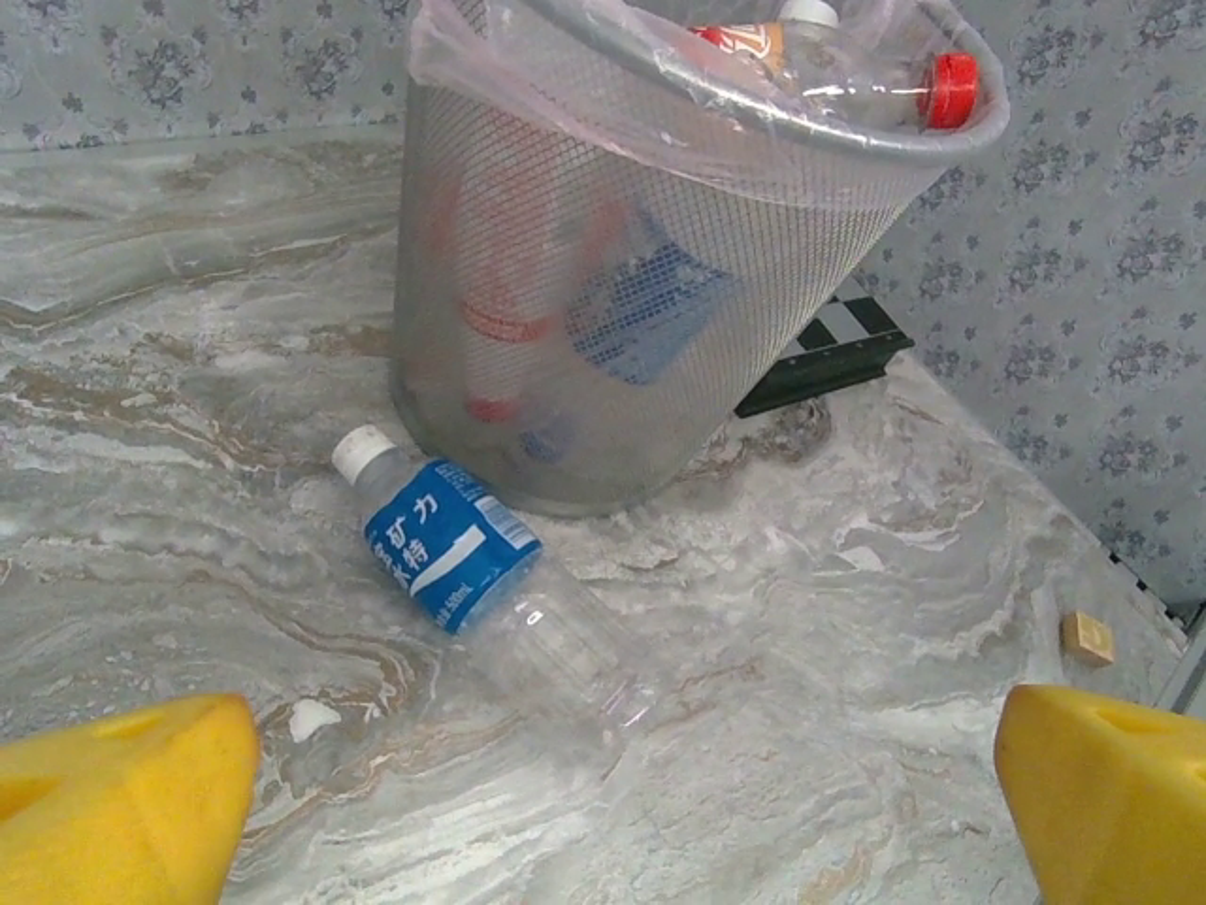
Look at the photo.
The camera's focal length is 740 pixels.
Question: Would you need to add to the small tan block at <1086, 640>'s x-coordinate to reach the centre's x?
Answer: No

Question: Hauling the blue-labelled bottle at <458, 551> over to the small tan block at <1086, 640>, which side of the blue-labelled bottle at <458, 551> is the trailing side, right or left?
Answer: Left

Question: When rendering a z-buffer whose values increase with distance from the camera, which has the smaller value, the small tan block at <1086, 640> or the blue-labelled bottle at <458, 551>?
Answer: The blue-labelled bottle

